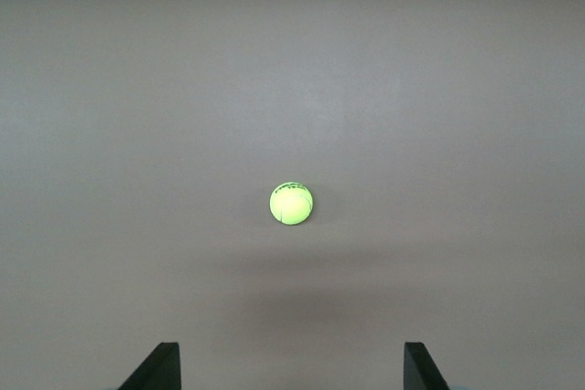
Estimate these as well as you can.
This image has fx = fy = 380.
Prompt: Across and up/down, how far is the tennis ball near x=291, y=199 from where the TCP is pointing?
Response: 3.0 cm left and 3.3 cm up in the gripper frame.

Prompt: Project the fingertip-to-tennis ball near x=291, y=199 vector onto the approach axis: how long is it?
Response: Still 41.3 cm.

